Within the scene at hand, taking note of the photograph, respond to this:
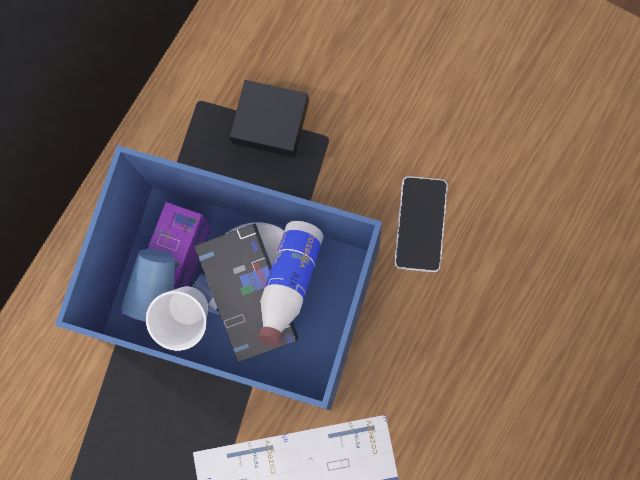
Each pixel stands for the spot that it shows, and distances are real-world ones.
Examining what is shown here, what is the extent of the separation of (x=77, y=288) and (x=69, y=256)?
22.8 centimetres

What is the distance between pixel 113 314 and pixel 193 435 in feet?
0.738

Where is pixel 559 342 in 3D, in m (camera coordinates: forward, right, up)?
(1.549, 0.365, -0.156)

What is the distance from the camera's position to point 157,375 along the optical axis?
61.58 inches

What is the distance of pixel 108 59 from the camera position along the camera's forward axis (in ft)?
6.619

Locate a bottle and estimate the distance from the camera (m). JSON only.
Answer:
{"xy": [288, 279], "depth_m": 1.362}

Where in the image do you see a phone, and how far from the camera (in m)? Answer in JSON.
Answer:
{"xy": [421, 224], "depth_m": 1.581}

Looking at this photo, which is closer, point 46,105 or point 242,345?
point 242,345

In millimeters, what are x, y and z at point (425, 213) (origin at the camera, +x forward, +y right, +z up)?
(1584, 164, 41)

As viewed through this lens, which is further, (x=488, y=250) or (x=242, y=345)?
(x=488, y=250)

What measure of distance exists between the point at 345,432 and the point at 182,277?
0.339 metres

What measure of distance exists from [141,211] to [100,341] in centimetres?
21.1

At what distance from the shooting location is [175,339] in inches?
54.17

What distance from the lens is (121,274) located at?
158.3 centimetres

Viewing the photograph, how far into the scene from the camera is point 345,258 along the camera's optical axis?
5.189 feet

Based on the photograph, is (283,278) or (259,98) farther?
(259,98)

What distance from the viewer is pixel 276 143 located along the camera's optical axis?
5.182ft

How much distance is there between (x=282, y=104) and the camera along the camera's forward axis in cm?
159.0

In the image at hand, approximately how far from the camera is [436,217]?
158.2 centimetres
